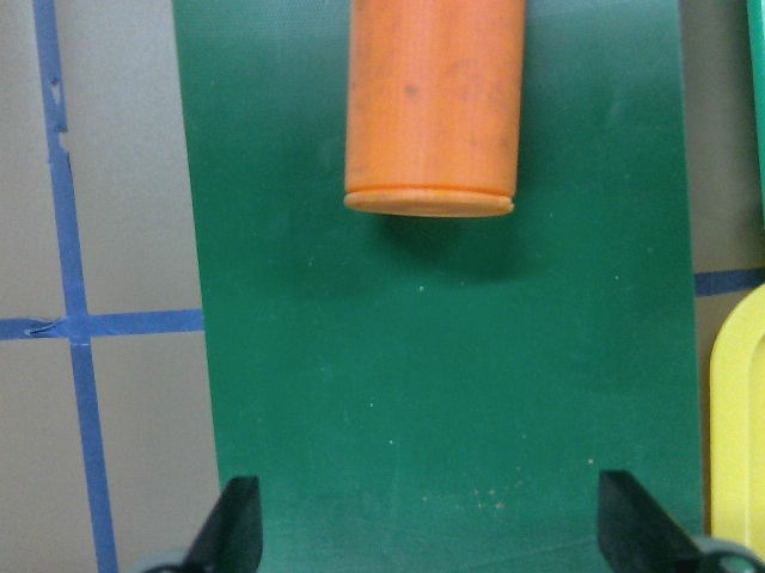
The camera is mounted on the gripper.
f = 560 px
range to the orange cylinder from gripper tips (metres) = 0.114
